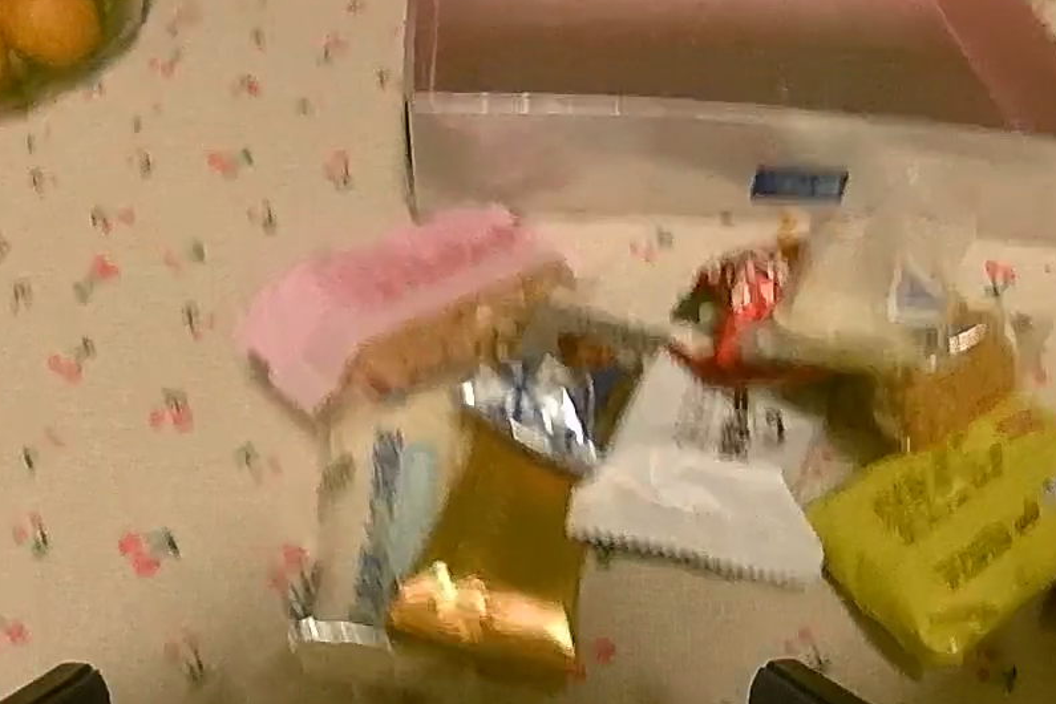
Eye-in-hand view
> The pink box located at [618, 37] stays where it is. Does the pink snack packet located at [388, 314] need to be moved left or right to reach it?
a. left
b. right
b. right
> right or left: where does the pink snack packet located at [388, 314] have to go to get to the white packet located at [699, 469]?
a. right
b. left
a. right
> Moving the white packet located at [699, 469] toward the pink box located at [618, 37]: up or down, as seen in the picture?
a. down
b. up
b. up
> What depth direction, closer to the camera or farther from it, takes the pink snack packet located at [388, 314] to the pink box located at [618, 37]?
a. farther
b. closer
a. farther
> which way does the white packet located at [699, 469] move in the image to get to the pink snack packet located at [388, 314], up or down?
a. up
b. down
a. up
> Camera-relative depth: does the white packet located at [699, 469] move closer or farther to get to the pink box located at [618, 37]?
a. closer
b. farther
b. farther
